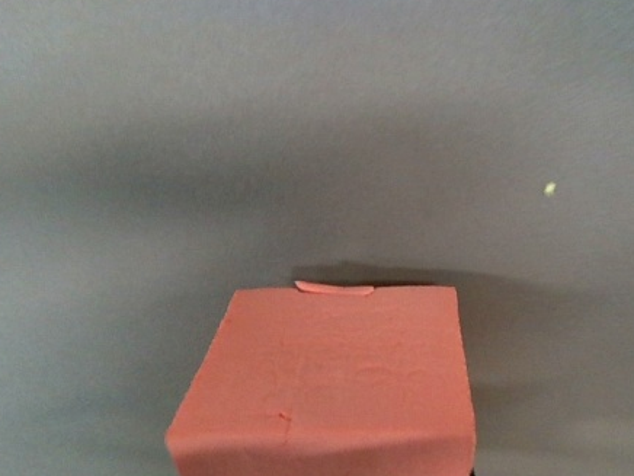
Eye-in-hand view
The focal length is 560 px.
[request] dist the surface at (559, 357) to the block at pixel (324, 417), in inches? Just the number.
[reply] 3.3
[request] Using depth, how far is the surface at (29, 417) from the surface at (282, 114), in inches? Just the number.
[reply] 6.4
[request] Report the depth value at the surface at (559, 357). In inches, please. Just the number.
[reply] 6.4
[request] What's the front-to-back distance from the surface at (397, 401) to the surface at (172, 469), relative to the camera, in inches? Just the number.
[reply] 3.8
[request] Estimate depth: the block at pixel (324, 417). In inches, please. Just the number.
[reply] 4.8
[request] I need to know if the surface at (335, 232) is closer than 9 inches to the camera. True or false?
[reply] true
